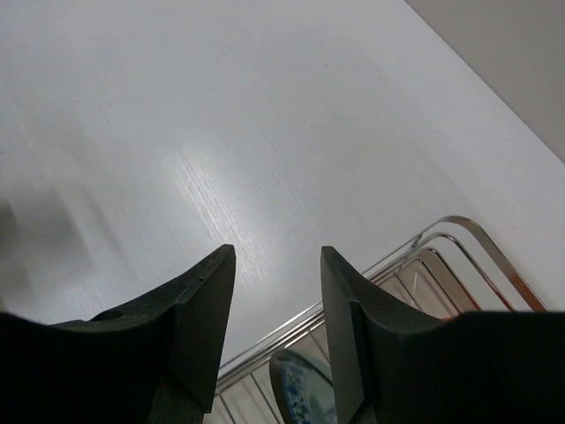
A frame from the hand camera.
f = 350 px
Camera-to-point at (194, 55) range (cm)? Roughly is fine.
Answer: 44 cm
What's the camera's distance to the point at (131, 196) (cm)? Roughly is fine.
Answer: 38 cm
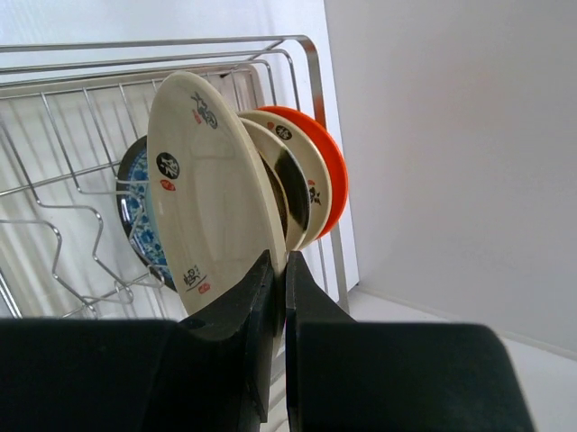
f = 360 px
Camera-to-point at (500, 373) range (cm)? Roughly is fine.
Answer: 3 cm
What's the camera's distance to the point at (89, 287) (cm)? Roughly is fine.
Answer: 33 cm
